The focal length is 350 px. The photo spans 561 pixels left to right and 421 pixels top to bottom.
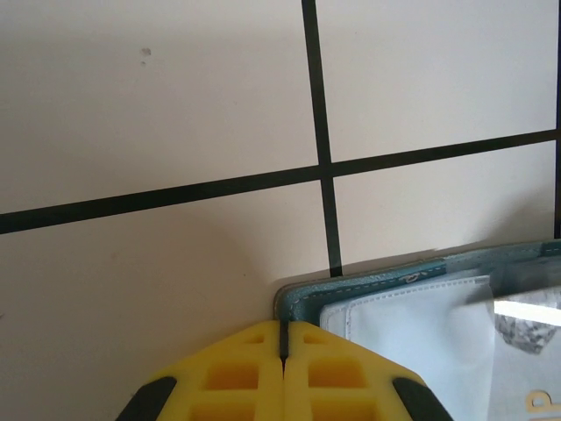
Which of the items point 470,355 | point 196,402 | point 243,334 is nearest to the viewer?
point 196,402

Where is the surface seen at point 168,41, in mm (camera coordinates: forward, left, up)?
(76, 24, 38)

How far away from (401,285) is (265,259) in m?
0.042

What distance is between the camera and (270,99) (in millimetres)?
86

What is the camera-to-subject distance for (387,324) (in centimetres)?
9.9

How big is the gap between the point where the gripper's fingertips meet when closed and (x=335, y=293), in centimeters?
1.9

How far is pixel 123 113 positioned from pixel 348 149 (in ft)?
0.187

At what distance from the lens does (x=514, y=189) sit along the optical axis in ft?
0.402

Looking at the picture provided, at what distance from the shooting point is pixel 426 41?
0.101 metres

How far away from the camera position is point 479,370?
0.362 feet

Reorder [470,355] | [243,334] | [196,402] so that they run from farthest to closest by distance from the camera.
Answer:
[470,355] > [243,334] > [196,402]

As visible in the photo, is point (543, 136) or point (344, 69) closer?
point (344, 69)

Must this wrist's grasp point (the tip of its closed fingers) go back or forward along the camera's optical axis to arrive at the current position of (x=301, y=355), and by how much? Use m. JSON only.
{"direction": "back", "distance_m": 0.023}

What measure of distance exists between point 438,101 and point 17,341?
0.410 ft

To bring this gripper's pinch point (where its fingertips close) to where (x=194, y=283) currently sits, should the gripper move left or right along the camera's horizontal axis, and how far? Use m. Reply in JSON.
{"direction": "left", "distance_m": 0.022}

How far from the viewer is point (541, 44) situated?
0.389 feet

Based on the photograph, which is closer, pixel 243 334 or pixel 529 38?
pixel 243 334

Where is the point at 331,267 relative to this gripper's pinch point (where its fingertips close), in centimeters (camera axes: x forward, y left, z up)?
(0.5, -1.4, 1.8)

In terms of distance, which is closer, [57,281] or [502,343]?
[57,281]

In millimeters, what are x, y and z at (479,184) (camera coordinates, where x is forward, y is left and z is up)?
(116, -68, 9)

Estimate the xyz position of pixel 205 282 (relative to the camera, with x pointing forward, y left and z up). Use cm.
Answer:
(8.6, 1.8, -1.7)

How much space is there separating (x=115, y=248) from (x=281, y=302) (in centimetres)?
4.3

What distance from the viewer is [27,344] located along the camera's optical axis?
7.3 cm

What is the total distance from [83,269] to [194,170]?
0.107 feet

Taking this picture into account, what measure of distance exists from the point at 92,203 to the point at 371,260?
7.5cm

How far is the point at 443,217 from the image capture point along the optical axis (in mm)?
112

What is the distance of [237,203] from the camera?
0.086 m
